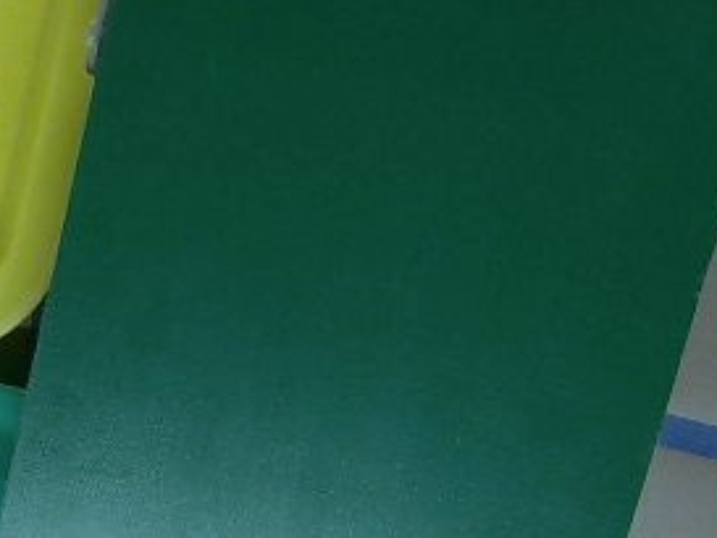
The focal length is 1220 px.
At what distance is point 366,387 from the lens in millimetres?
290

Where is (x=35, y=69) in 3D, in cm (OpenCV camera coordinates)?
(-9.1, -5.7, 34.0)

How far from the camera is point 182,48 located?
10.97 inches

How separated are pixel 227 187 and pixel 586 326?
3.54 inches

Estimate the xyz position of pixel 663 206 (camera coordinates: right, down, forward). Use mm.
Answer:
(69, -14, 289)

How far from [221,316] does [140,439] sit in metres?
0.04

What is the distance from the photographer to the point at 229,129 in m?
0.28

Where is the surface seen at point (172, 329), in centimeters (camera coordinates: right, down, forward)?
(-4.4, 1.4, 28.5)

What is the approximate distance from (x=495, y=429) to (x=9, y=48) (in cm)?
17.3

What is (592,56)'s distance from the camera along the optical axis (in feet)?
0.94

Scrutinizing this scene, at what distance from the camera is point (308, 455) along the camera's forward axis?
0.953 ft

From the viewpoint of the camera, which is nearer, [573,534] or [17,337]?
[573,534]

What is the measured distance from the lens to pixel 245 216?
28.4cm

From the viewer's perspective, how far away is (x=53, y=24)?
1.072 ft

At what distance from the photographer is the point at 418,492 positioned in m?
0.29

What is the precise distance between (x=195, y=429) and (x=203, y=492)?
1.6 centimetres

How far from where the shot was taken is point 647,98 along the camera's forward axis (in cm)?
28.7

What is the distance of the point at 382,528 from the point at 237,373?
2.01 inches

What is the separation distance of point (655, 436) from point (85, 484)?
0.445 ft

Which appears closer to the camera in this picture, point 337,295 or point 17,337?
point 337,295

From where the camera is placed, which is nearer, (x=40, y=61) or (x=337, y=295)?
(x=337, y=295)
